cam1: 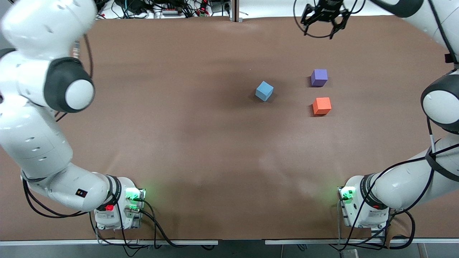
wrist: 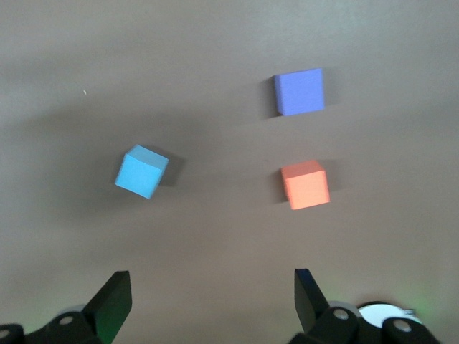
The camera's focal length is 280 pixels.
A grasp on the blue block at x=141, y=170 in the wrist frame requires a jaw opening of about seven centimetres.
